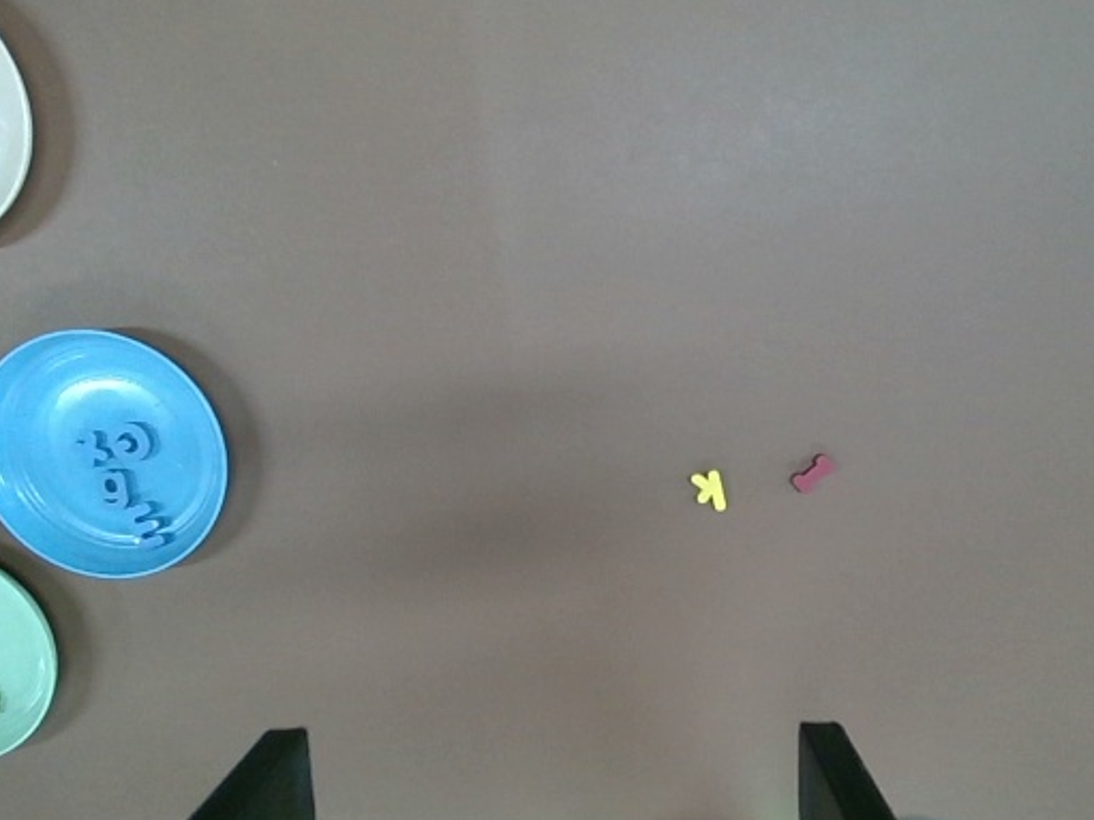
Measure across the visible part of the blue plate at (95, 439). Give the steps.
True size ≈ 19.6 cm
Opposite edges: (98, 330), (98, 574)
Size in the image = 574 − 330 = 244 px
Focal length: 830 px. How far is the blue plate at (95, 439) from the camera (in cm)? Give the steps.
Distance from the camera = focal length × true size ÷ size in the image = 830 × 19.6 ÷ 244 = 66.7 cm
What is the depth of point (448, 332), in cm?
63.5
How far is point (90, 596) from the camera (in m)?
0.69
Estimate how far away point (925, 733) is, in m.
0.71
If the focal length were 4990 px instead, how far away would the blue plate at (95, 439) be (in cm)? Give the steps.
Distance from the camera = focal length × true size ÷ size in the image = 4990 × 19.6 ÷ 244 = 400.8 cm
